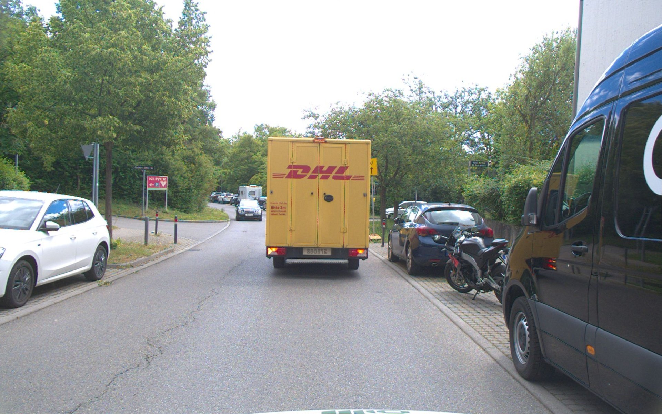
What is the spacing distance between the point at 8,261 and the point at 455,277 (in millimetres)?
6714

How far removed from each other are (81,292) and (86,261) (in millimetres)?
608

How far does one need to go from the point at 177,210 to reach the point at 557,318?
32991mm

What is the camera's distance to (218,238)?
71.4 feet

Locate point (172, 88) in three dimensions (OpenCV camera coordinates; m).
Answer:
(-3.95, -2.64, 13.44)

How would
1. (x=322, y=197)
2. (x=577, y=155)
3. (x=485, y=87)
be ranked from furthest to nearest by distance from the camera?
(x=485, y=87)
(x=322, y=197)
(x=577, y=155)

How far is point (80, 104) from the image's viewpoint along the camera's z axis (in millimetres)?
12637

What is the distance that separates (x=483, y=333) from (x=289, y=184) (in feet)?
17.6

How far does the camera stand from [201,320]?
7093 millimetres

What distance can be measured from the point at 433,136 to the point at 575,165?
67.8 ft

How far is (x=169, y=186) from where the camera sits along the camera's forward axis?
3486 centimetres

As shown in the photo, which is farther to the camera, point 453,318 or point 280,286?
point 280,286

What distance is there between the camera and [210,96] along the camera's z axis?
4879 cm

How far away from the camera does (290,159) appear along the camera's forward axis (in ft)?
35.7

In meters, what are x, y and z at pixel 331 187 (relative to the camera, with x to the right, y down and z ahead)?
(-0.09, -0.31, 10.91)

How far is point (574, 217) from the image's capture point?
430cm

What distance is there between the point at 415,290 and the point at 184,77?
24.9 feet

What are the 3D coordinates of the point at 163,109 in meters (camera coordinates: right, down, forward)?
(-3.94, -2.04, 12.68)

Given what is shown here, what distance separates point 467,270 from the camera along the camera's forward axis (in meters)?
9.05

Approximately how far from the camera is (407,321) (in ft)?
23.8

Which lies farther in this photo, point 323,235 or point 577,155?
point 323,235

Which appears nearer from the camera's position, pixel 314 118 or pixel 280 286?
pixel 280 286

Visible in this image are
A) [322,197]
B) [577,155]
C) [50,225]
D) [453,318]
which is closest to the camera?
[577,155]
